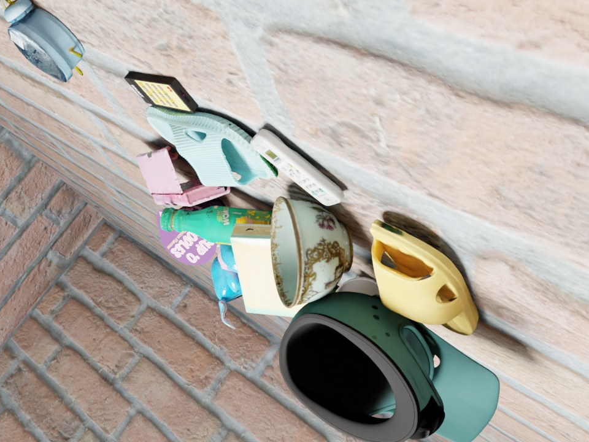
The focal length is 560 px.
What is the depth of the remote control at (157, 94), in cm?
81.6
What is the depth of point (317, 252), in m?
0.76
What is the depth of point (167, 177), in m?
1.02
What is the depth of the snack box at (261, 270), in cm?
96.8
